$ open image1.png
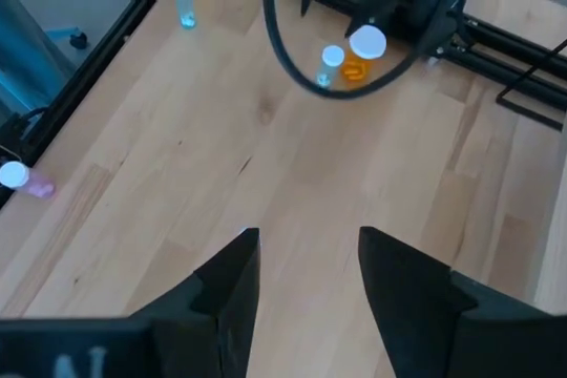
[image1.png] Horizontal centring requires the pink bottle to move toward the right.
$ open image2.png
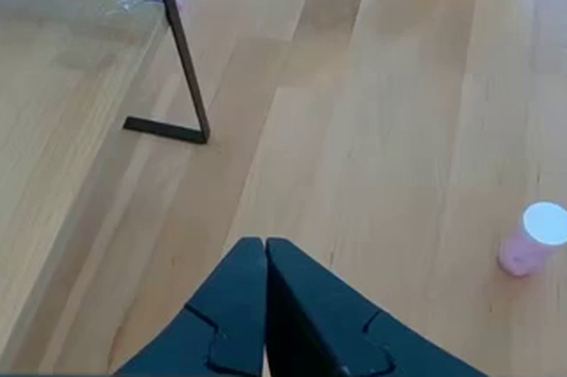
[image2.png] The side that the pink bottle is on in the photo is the right.
